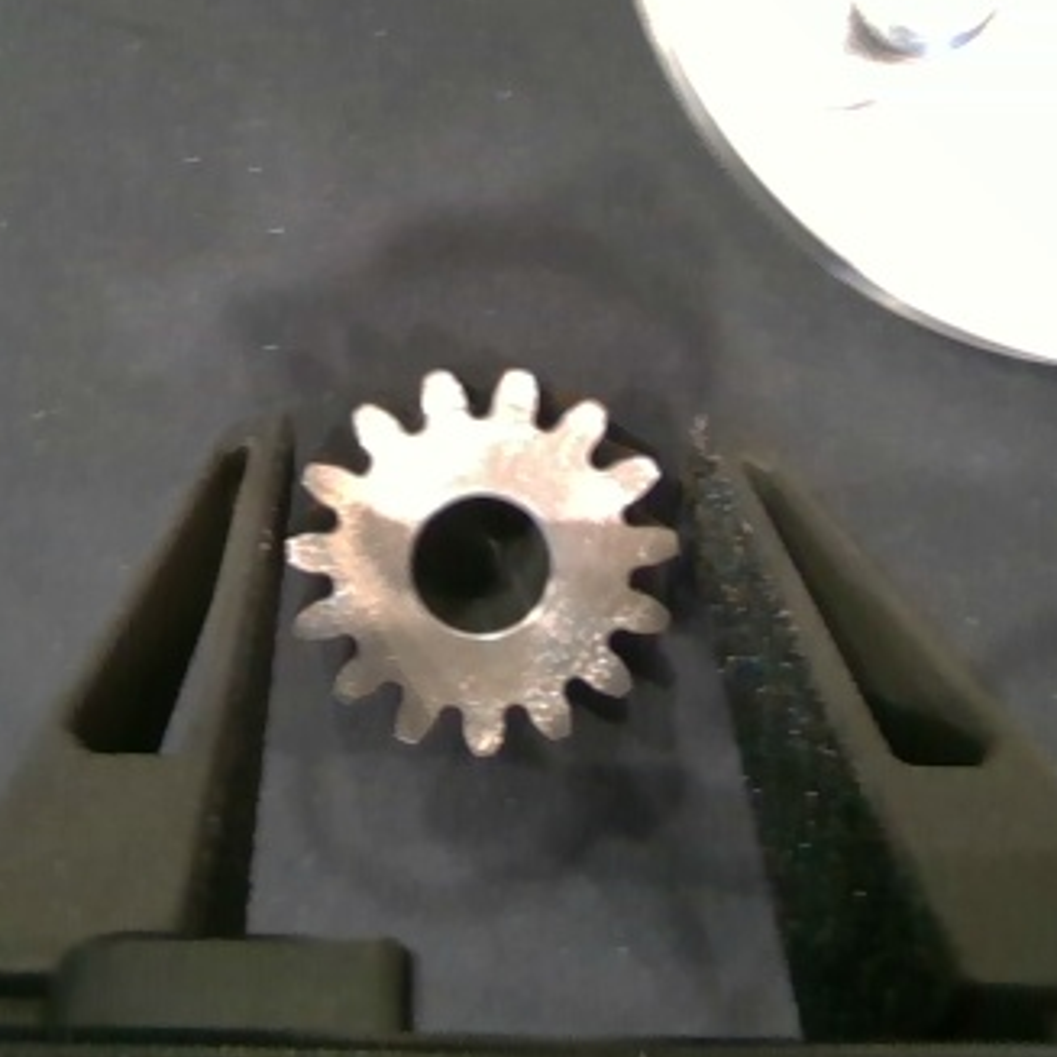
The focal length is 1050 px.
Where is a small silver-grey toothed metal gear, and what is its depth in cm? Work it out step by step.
Location: (483, 554)
Endpoints: (483, 418), (483, 754)
Apparent size = 754 - 418 = 336 px
True size ≈ 3.9 cm
Distance = focal length * true size / apparent size = 1050 * 3.9 / 336 = 12.2 cm
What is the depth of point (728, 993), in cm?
14.5
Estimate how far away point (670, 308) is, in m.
0.13
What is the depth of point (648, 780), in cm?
14.0
